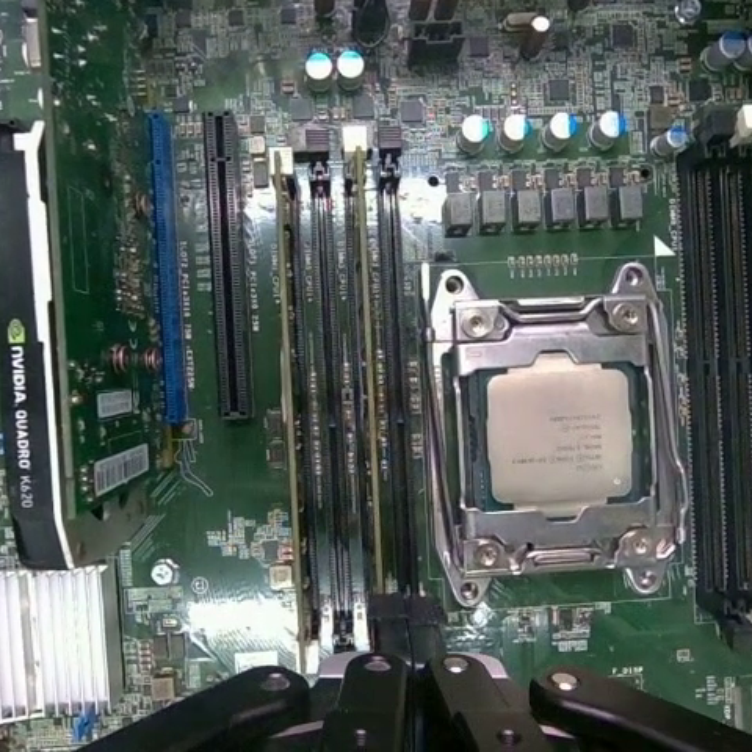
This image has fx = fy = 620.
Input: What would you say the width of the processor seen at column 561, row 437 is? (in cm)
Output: 4.4 cm
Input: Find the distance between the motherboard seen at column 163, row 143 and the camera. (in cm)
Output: 18.2 cm, roughly.
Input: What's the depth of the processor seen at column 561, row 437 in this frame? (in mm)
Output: Estimated at 185 mm.
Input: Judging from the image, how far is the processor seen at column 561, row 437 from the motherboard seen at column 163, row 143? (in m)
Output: Roughly 0.147 m.
